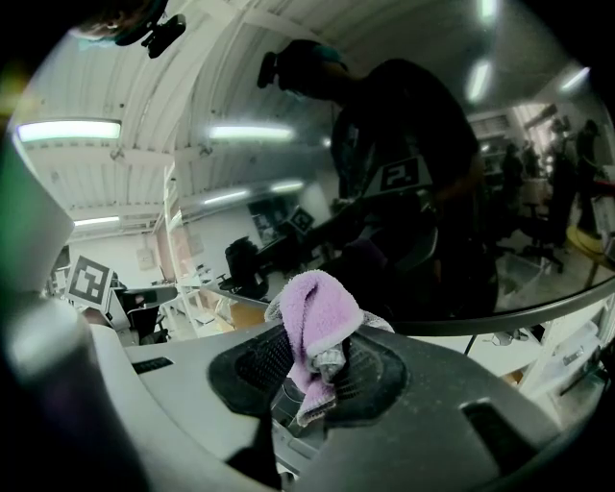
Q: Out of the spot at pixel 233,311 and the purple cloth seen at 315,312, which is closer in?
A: purple cloth seen at 315,312
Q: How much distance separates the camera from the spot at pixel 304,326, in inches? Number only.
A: 3.3
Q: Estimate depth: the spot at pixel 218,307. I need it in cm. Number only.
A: 61.0
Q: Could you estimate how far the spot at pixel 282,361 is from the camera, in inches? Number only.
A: 3.2
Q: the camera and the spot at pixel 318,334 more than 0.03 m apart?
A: yes
